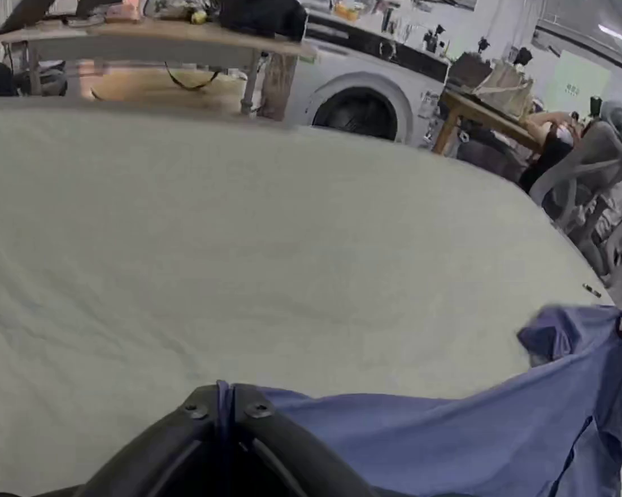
Prompt: Need depth of point (356,36) from the camera. (in meters)
Response: About 0.92 m.

Prompt: In this picture, how far from the camera is point (307,456)? (in meters)
Response: About 0.07 m.

Prompt: Please tell me the depth of point (35,251) as seen from the camera. (in meters)
Response: About 0.25 m.

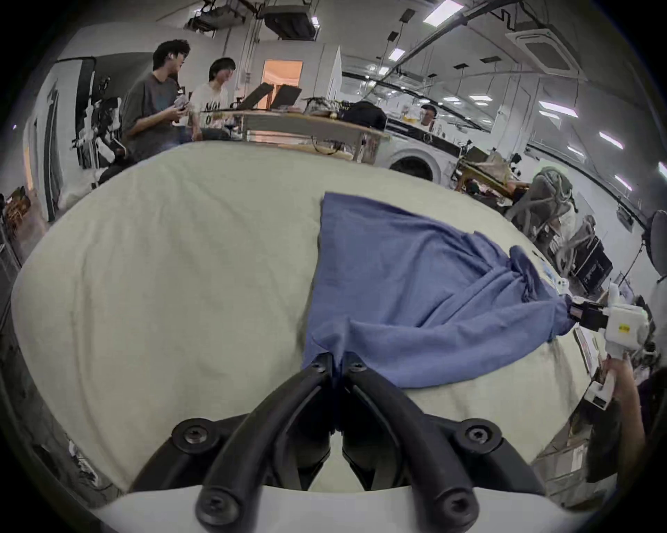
Prompt: Need depth of point (187,163) from the camera. (in meters)
Response: About 0.46 m.

Prompt: In this picture, how far from the camera is point (192,361)? (in meters)
Response: About 0.13 m.

Prompt: Please tell me the depth of point (263,182) as seen from the camera. (in meters)
Response: About 0.41 m.

